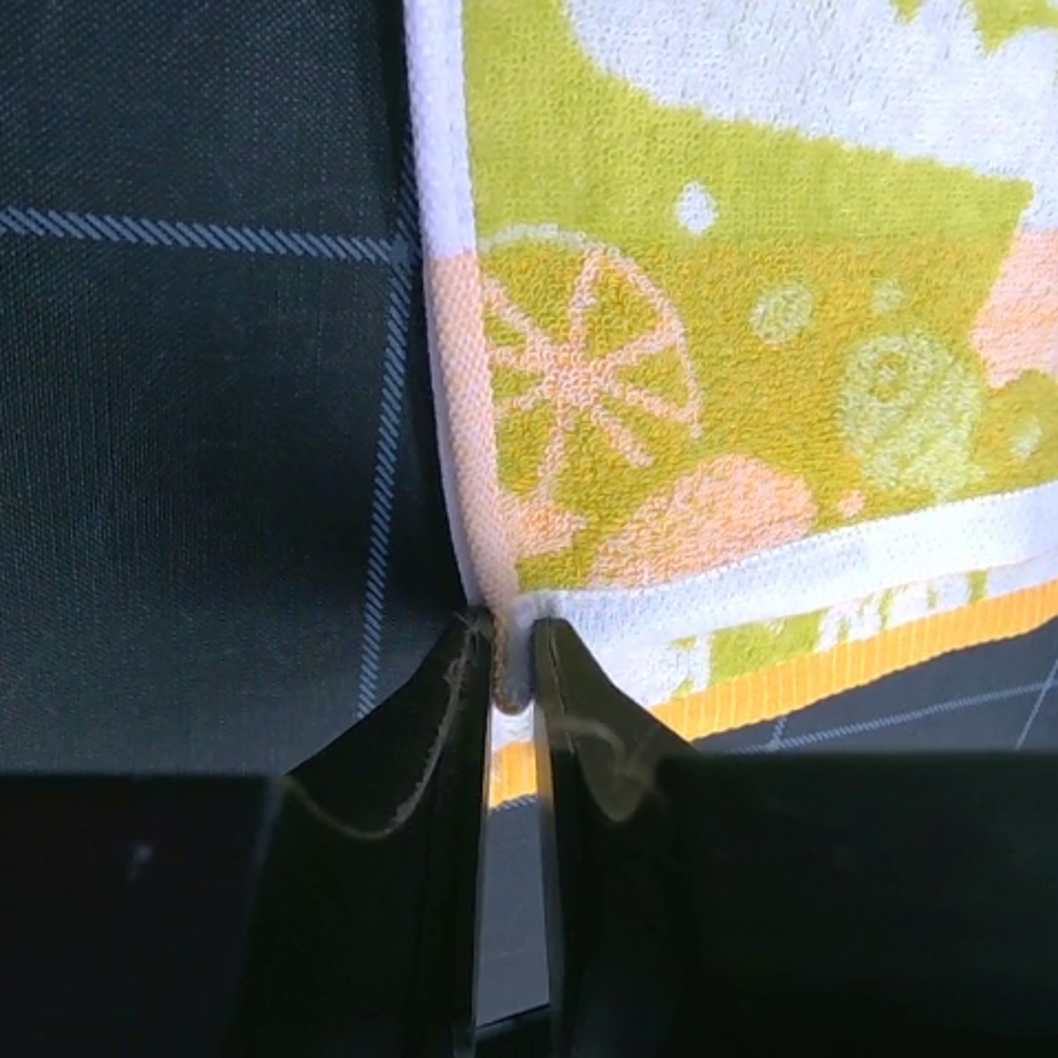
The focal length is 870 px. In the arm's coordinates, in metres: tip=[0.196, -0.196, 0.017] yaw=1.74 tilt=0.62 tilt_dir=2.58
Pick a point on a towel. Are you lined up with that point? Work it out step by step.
Towel: pixel (805, 287)
Spot straight below the gripper: (497, 623)
Error right in the image ≈ 0.057 m
Error up in the image ≈ 0.056 m
Image right, in the arm's axes = (cos(yaw), sin(yaw)) = (cos(1.74), sin(1.74)) = (-0.168, 0.986)
Image up, in the arm's axes = (-sin(yaw), cos(yaw)) = (-0.986, -0.168)
Move = error right * image right + error up * image up = 0.057 * (-0.168, 0.986) + 0.056 * (-0.986, -0.168) = (-0.065, 0.047) m
Target = tip + move = (0.196, -0.196) + (-0.065, 0.047) = (0.131, -0.149) m
Distance to move = sqrt((-0.065)^2 + 0.047^2) = 0.080 m
Lined up (within 0.02 m)? 0.080 >= 0.02, so no
